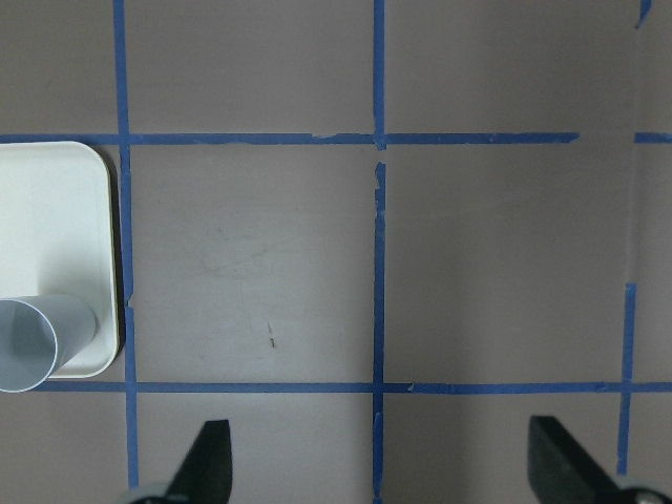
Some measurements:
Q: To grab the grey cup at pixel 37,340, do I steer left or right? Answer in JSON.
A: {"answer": "left"}
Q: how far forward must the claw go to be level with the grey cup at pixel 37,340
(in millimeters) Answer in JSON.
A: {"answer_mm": 290}
